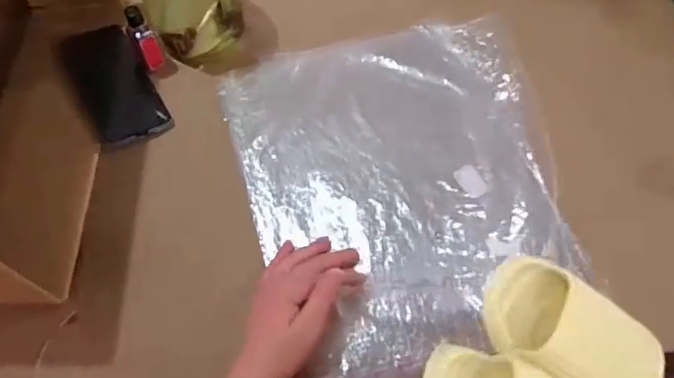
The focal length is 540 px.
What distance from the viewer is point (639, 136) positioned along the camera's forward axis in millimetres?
698

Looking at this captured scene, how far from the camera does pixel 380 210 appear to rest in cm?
58.1

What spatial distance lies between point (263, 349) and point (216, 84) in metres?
0.341

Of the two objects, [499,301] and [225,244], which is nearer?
[499,301]

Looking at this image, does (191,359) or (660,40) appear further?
(660,40)

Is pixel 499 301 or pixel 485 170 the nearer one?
pixel 499 301

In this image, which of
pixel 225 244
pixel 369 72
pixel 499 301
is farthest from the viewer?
pixel 369 72

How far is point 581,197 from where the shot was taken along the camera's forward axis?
750mm

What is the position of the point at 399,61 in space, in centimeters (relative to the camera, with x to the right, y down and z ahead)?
(7.5, -15.5, 65.9)

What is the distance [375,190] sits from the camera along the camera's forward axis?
0.592 m

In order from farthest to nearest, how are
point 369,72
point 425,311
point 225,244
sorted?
1. point 369,72
2. point 225,244
3. point 425,311

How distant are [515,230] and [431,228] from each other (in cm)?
8.3

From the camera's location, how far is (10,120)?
587 mm

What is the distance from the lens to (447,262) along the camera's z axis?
55.2cm

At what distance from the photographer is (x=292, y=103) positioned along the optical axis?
2.102 feet

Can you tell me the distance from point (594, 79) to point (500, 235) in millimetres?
328

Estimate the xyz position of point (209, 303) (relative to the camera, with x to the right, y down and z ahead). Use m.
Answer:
(-0.134, 0.120, 0.568)

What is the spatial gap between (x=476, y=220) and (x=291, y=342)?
23.1 cm

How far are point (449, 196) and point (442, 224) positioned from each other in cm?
3.3

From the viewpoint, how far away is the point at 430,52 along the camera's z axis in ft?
2.189

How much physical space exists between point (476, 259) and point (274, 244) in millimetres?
205

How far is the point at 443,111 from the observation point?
0.630 metres

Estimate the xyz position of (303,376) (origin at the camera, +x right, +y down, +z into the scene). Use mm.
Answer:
(-31, 172, 501)
